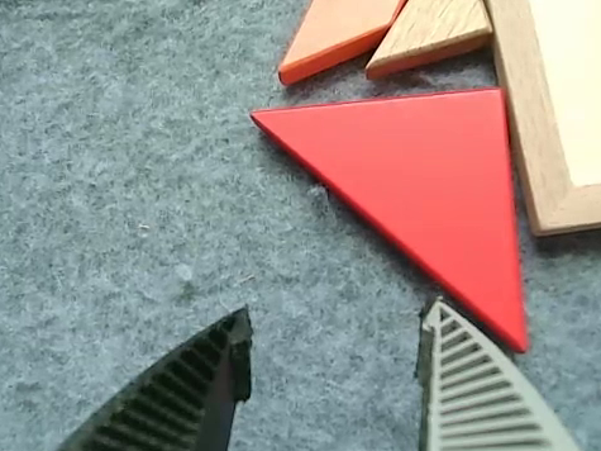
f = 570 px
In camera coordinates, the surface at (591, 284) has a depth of 14.5cm.
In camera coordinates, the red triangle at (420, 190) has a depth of 14.8cm.
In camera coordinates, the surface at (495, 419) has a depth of 9.2cm.
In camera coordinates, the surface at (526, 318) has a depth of 14.5cm.
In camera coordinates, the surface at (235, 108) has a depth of 17.3cm.
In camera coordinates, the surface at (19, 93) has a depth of 18.9cm.
